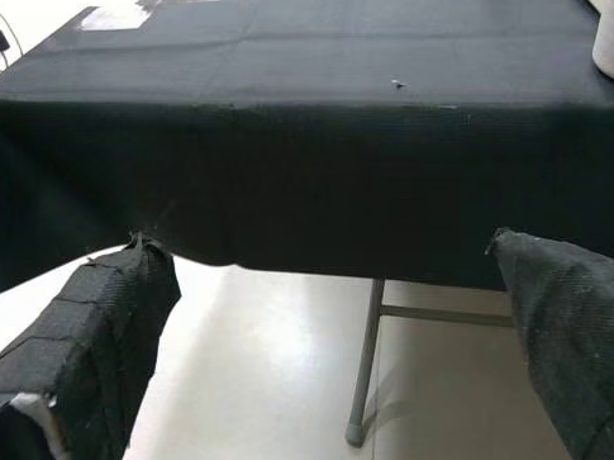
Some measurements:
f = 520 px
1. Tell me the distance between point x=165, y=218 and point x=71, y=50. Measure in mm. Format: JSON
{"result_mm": 143}
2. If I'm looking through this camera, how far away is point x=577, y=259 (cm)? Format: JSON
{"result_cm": 8.1}
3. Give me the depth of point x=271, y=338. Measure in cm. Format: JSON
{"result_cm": 100.3}
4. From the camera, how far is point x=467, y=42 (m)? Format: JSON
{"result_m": 0.283}
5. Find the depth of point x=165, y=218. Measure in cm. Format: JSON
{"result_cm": 32.0}
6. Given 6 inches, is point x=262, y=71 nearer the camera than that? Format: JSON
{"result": false}
